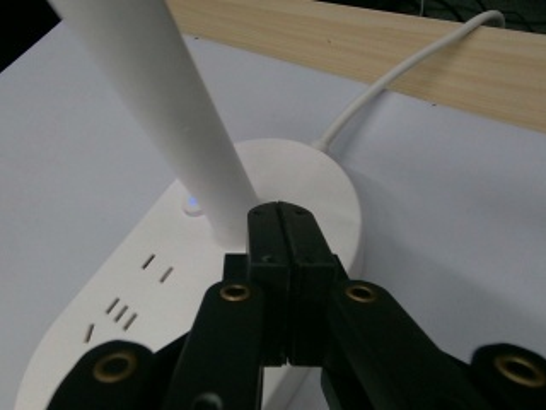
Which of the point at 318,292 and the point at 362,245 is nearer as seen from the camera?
the point at 318,292

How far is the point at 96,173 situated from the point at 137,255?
113 millimetres

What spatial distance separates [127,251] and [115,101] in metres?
0.172

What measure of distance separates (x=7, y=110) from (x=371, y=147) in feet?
1.111

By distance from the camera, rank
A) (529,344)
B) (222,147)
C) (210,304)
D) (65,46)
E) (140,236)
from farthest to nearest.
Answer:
(65,46)
(140,236)
(529,344)
(222,147)
(210,304)

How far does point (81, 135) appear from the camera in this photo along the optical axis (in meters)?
0.281

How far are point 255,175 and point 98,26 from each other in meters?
0.109

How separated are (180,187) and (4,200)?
17.5 cm

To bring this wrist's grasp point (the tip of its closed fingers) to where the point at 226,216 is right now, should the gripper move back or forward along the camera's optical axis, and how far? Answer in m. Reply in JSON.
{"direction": "forward", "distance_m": 0.027}

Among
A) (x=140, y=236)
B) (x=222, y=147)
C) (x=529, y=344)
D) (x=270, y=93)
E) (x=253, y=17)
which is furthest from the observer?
(x=253, y=17)

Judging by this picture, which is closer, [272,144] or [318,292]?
[318,292]

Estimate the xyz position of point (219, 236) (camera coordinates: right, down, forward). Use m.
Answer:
(-0.023, 0.014, 0.158)

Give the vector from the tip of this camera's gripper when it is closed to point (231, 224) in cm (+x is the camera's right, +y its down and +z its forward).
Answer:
(-1.5, 0.1, 3.1)

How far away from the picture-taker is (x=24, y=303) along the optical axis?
208mm

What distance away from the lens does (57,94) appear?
32.3 centimetres

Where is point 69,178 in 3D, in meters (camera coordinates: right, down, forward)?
(-0.149, -0.019, 0.257)

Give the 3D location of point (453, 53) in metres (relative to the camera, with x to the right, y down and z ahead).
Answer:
(0.118, -0.100, 0.255)

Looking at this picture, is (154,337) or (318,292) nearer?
(318,292)

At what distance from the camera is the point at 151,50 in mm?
85

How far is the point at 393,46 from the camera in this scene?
273 mm

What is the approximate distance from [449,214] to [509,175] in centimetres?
3.4

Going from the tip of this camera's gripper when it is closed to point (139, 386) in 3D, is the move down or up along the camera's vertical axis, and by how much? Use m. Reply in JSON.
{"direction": "down", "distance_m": 0.019}

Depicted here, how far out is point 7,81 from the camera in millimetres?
365

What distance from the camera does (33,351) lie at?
7.48 inches

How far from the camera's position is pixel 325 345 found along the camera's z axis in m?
0.077

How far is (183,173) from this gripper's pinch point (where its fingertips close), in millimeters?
33

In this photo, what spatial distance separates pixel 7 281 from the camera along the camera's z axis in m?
0.220
